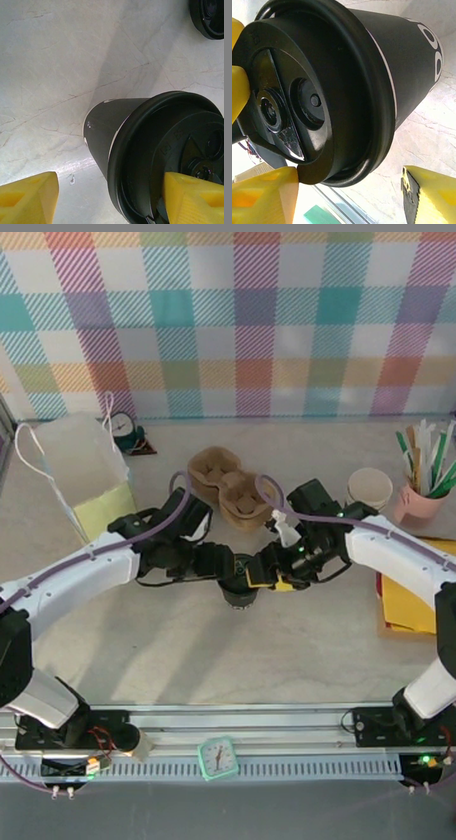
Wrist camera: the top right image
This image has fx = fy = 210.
Q1. sideways + vertical offset from gripper axis to the coffee at <338, 76>
(a) 0.4 cm left, 5.1 cm up
(b) 0.4 cm left, 5.1 cm down
A1. a

